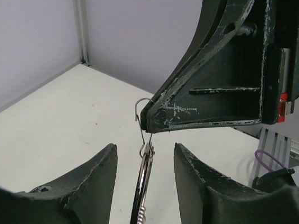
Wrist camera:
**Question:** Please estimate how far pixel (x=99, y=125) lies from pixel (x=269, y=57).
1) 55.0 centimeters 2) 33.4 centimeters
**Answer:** 1

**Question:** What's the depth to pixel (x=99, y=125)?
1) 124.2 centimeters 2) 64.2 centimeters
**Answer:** 2

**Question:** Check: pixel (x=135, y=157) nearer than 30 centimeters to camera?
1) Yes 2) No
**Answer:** 2

